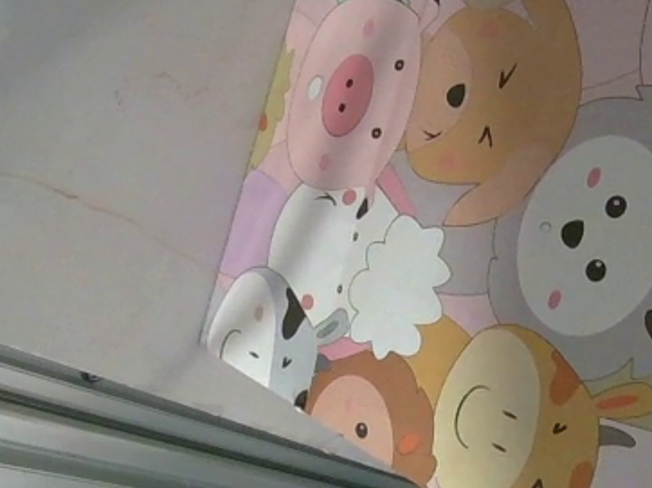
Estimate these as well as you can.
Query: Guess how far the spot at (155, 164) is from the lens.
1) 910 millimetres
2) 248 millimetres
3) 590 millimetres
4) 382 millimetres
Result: 2
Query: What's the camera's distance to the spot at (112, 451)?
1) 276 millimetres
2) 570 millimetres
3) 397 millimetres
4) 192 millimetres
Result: 1
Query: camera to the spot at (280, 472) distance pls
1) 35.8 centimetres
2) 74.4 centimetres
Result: 1
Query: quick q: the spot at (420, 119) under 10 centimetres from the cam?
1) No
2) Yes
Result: 1
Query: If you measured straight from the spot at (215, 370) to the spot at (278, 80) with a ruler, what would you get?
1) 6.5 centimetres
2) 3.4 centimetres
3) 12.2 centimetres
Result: 3
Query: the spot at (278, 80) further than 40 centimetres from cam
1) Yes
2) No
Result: 2
